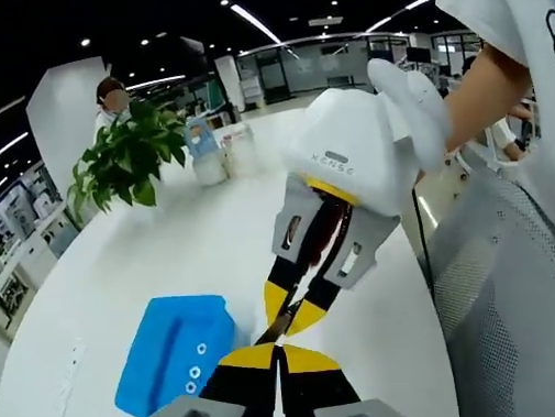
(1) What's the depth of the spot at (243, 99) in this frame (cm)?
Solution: about 566.8cm
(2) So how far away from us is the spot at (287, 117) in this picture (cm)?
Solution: about 127.2cm
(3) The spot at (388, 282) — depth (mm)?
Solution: about 270mm
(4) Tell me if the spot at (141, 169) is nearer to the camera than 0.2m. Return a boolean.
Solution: false
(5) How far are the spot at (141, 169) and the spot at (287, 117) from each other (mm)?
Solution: about 972mm
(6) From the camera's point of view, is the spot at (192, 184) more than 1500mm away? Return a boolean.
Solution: false
